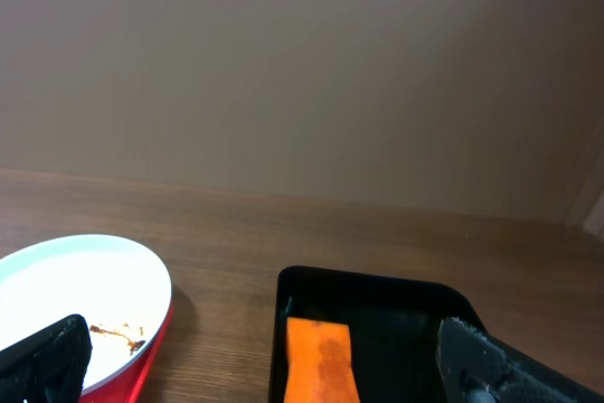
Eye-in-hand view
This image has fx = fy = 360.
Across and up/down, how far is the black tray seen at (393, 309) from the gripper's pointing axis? Aligning the claw with the black tray seen at (393, 309) in the tool frame takes 13.0 cm right and 18.2 cm down.
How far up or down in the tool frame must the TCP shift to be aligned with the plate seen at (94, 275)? In the gripper's frame, the vertical correction needed to align with the plate seen at (94, 275) is 15.2 cm down.
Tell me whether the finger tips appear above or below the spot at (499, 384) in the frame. In the frame, the finger tips are above the spot at (499, 384).
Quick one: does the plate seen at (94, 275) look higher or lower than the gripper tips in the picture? The plate seen at (94, 275) is higher in the picture.
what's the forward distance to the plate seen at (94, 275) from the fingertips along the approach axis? Ignoring sideways offset, the plate seen at (94, 275) is ahead of the fingertips along the gripper's pointing direction by 23.1 cm.
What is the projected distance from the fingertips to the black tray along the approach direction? Moving straight along its axis, the tool tip reaches the level of the black tray after 21.7 cm.
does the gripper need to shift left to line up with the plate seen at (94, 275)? yes
